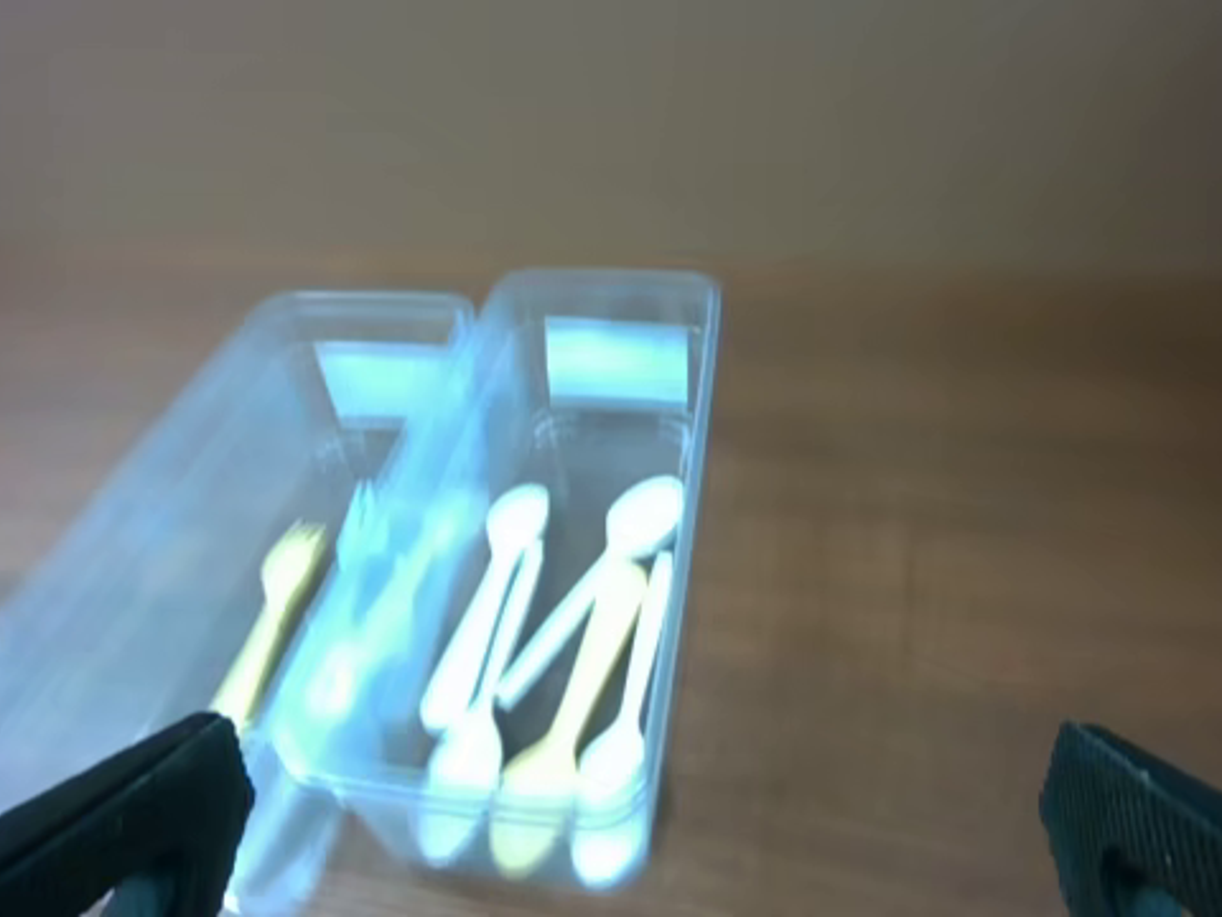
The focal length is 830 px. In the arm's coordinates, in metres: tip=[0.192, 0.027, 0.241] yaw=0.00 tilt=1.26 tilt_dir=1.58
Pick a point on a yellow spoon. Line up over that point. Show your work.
Yellow spoon: at (540, 773)
Spot straight below the gripper: below the image
Error right in the image ≈ -0.054 m
Error up in the image ≈ 0.122 m
Image right, in the arm's axes = (cos(yaw), sin(yaw)) = (cos(0.00), sin(0.00)) = (1.000, 0.000)
Image up, in the arm's axes = (-sin(yaw), cos(yaw)) = (0.000, 1.000)
Move = error right × image right + error up × image up = -0.054 × (1.000, 0.000) + 0.122 × (0.000, 1.000) = (-0.054, 0.122) m
New position = tip + move = (0.192, 0.027) + (-0.054, 0.122) = (0.138, 0.149) m
Length of the move = √((-0.054)² + 0.122²) = 0.133 m
Lined up before moving (within 0.02 m)? 0.133 ≥ 0.02, so no
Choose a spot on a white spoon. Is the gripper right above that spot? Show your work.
White spoon: at (518, 513)
Spot straight below the gripper: below the image
Error right in the image ≈ -0.083 m
Error up in the image ≈ 0.280 m
Image right, in the arm's axes = (cos(yaw), sin(yaw)) = (cos(0.00), sin(0.00)) = (1.000, 0.000)
Image up, in the arm's axes = (-sin(yaw), cos(yaw)) = (0.000, 1.000)
Move = error right × image right + error up × image up = -0.083 × (1.000, 0.000) + 0.280 × (0.000, 1.000) = (-0.083, 0.280) m
New position = tip + move = (0.192, 0.027) + (-0.083, 0.280) = (0.109, 0.307) m
Length of the move = √((-0.083)² + 0.280²) = 0.292 m
Lined up (within 0.02 m)? 0.292 ≥ 0.02, so no
